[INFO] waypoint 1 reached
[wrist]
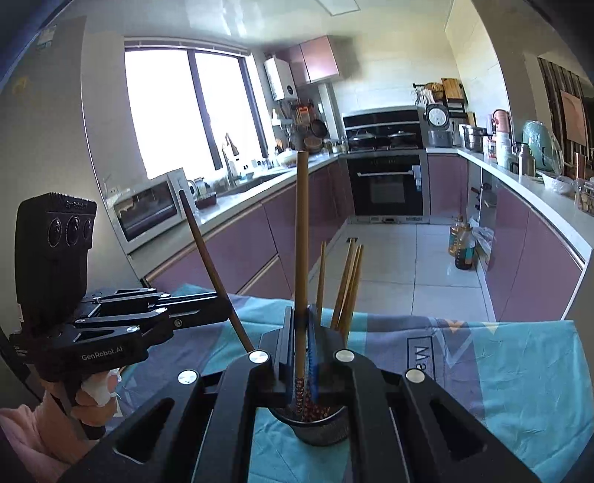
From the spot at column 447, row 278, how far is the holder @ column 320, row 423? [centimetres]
about 157 cm
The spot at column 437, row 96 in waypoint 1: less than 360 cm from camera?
yep
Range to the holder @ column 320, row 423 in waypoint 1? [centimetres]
about 14 cm
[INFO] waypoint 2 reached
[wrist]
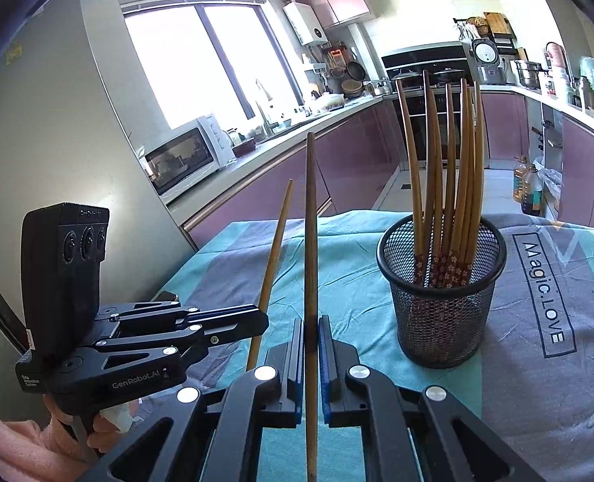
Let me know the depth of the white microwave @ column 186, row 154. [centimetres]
about 83 cm
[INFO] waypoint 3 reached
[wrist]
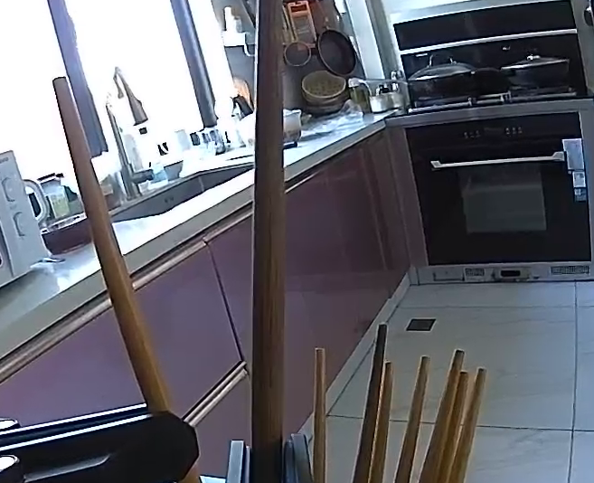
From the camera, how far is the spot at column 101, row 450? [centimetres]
about 13 cm
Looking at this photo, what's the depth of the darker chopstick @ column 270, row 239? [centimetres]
about 11 cm
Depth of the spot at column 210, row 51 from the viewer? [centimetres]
about 232 cm
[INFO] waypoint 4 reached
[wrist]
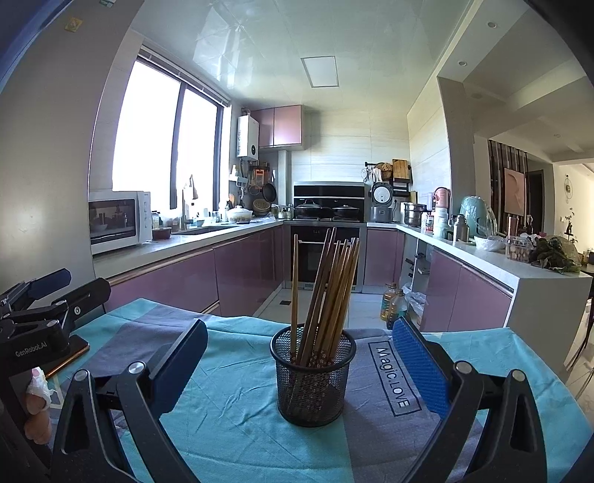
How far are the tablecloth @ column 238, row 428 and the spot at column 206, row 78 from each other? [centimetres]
about 247 cm
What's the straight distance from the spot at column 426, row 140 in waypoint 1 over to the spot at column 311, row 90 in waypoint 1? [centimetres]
about 146 cm
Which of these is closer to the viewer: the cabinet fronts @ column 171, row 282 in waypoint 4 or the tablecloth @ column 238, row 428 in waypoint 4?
the tablecloth
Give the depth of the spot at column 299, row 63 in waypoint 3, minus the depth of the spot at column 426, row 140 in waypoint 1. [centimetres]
79 cm
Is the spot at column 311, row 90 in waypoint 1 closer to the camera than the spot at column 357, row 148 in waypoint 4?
yep
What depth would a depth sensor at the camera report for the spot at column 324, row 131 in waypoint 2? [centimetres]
about 119 cm
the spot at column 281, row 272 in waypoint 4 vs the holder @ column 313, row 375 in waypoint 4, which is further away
the spot at column 281, row 272 in waypoint 4
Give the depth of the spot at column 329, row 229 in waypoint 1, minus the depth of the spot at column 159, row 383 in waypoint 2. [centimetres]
191 cm
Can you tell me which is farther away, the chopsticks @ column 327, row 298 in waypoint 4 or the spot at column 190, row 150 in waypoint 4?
the spot at column 190, row 150 in waypoint 4
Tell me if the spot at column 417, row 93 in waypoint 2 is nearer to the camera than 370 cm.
yep
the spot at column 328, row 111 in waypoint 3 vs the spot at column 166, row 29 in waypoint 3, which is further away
the spot at column 328, row 111 in waypoint 3
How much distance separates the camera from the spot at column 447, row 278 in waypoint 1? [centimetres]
about 134 cm
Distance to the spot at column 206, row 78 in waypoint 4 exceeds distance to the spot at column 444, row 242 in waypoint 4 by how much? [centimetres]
about 54 cm
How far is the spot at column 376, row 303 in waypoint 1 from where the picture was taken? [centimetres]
about 134 cm
